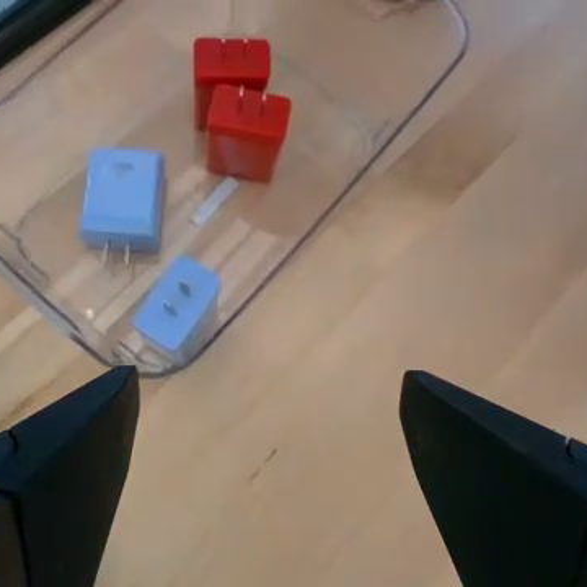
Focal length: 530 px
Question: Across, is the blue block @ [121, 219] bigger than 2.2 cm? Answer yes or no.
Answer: yes

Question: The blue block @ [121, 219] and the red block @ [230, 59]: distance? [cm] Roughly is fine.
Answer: It comes to 11 cm.

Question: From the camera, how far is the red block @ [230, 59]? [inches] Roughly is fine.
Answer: 12 in from the camera.

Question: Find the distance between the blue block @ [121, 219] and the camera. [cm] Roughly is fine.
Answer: That's 31 cm.

